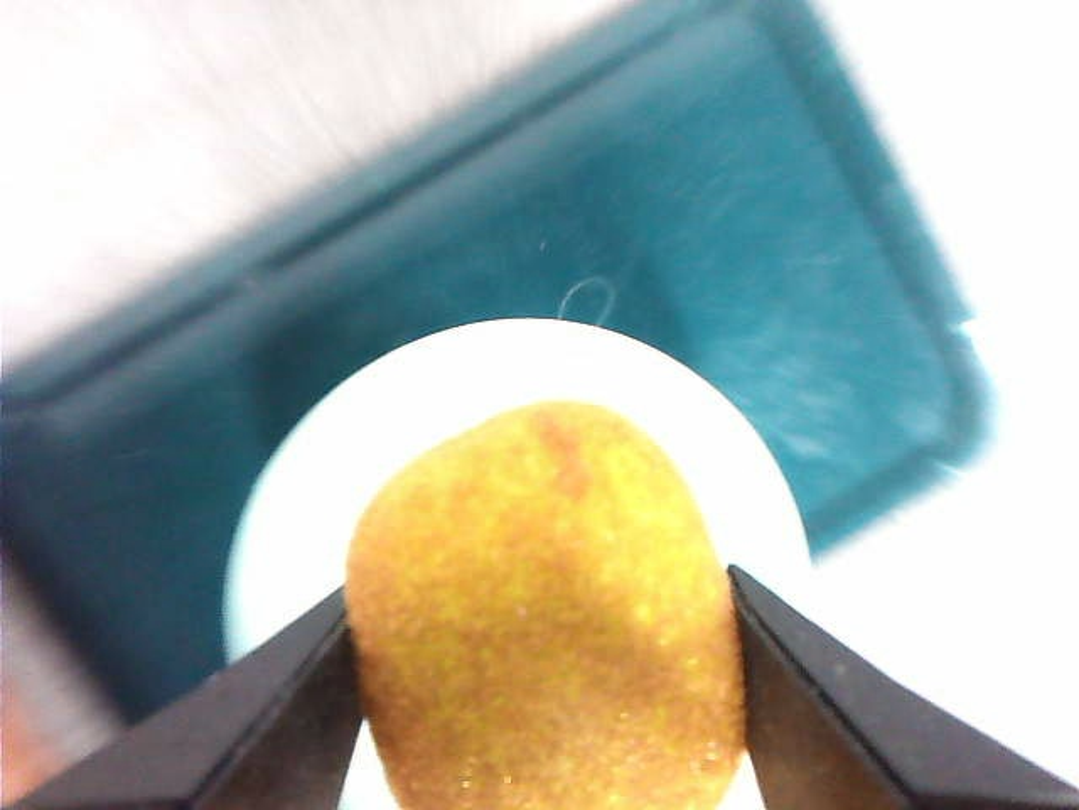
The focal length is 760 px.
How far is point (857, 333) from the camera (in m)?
0.233
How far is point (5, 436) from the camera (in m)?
0.215
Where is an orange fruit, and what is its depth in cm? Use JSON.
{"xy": [542, 611], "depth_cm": 8.8}
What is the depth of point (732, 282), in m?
0.230
